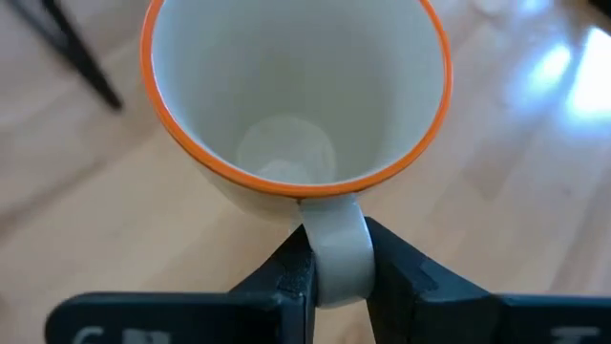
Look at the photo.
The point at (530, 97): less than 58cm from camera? yes
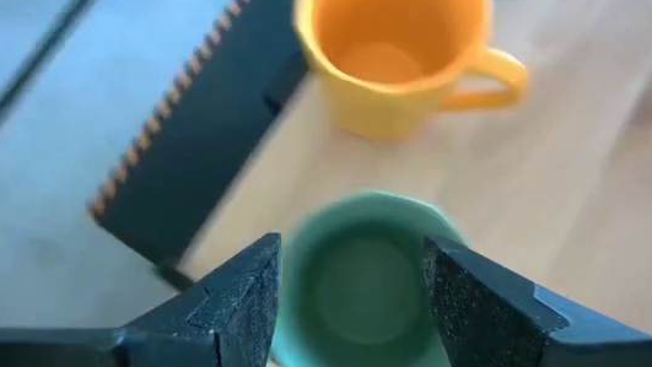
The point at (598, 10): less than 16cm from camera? no
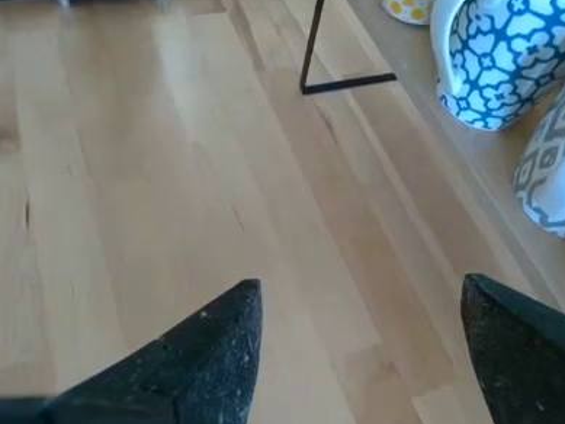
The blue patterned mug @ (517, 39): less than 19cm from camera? no
